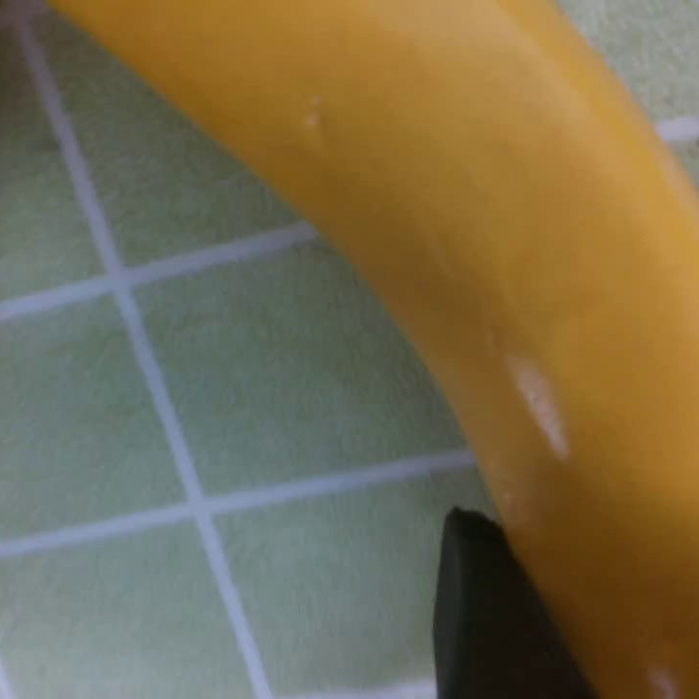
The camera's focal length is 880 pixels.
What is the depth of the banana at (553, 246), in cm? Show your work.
Real span ≈ 3.1 cm
Edge pixels: (419, 353), (670, 155)
Span in the image = √((670 − 419)² + (353 − 155)²) = 320 px
Depth = focal length × real span ÷ span in the image = 880 × 3.1 ÷ 320 = 8.5 cm
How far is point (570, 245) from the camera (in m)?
0.081
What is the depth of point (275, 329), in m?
0.129
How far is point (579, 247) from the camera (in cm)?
8.1
